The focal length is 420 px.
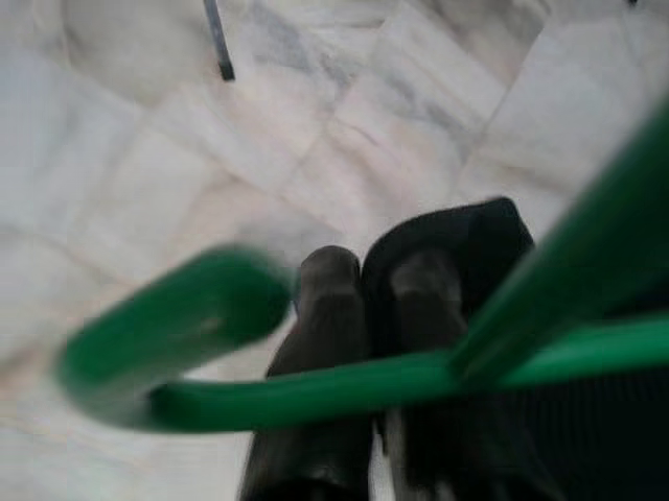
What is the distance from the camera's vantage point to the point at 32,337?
614mm

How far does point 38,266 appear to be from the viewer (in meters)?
0.639

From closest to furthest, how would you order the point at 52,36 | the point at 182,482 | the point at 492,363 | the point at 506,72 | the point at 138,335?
1. the point at 492,363
2. the point at 138,335
3. the point at 182,482
4. the point at 52,36
5. the point at 506,72

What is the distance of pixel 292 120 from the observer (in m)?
0.797

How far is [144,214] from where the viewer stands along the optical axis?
69.3cm

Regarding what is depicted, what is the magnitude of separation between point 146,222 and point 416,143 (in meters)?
0.525

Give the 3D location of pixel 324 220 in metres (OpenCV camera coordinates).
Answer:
(-0.020, -0.062, 0.757)

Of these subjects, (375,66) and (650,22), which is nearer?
(375,66)

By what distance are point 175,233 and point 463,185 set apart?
55.1cm

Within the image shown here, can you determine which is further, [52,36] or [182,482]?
[52,36]

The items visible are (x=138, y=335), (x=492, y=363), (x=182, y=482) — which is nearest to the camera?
(x=492, y=363)

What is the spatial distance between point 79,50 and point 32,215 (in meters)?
0.331

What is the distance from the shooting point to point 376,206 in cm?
78.6

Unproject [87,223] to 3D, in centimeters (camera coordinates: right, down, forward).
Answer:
(-40.0, -5.1, 67.1)

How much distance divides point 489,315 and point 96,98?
33.69 inches

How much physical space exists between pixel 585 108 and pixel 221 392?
112.3 centimetres

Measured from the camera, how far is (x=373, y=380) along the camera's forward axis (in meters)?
0.061

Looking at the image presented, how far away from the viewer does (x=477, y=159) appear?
860 millimetres

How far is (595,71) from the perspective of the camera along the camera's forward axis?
0.986 metres

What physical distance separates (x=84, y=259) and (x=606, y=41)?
1.239 meters

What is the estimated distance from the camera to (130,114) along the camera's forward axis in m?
0.738

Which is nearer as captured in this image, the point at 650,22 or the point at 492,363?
the point at 492,363

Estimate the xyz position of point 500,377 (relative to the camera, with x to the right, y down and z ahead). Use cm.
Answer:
(2.6, 2.0, 6.8)
